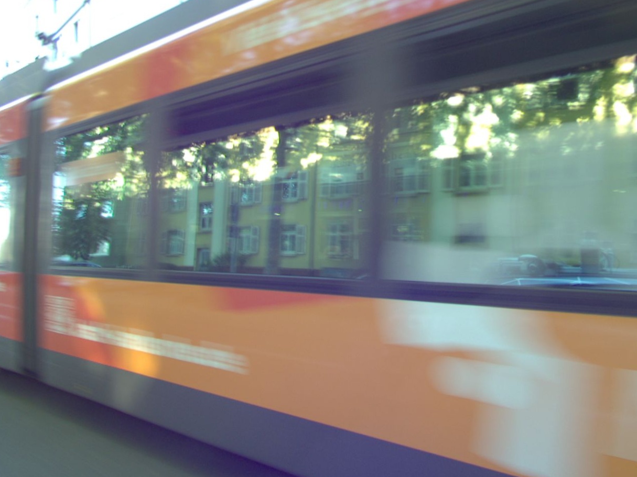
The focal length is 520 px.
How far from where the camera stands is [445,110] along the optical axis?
7.77 feet

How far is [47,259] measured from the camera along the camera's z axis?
4550mm

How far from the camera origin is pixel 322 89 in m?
2.76

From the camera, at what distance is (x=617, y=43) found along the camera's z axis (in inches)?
75.3

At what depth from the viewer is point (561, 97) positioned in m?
2.10

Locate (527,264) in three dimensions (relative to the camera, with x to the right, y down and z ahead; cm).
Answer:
(81, 10, 216)

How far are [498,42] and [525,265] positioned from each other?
0.93 metres

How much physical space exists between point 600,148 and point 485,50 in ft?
1.92

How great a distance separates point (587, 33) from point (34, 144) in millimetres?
4529

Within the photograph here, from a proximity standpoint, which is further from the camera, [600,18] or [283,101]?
[283,101]

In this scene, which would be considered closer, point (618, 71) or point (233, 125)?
point (618, 71)

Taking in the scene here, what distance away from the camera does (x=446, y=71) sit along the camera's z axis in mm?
2368

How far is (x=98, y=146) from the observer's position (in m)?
4.00

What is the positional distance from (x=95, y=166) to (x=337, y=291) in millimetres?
2843

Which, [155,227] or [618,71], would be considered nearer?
[618,71]

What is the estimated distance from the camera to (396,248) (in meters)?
2.48

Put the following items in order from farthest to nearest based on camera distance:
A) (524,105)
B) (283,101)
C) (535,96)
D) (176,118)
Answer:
(176,118) → (283,101) → (524,105) → (535,96)

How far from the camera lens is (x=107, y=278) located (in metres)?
3.86

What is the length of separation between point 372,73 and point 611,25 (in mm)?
985

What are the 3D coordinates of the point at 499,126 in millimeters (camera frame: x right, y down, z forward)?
(756, -460, 2311)

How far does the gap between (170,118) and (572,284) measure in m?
2.59

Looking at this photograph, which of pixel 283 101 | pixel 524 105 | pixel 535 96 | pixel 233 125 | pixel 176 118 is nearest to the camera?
pixel 535 96

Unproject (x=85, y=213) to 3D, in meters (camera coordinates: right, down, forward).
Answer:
(-2.04, -0.21, 4.38)
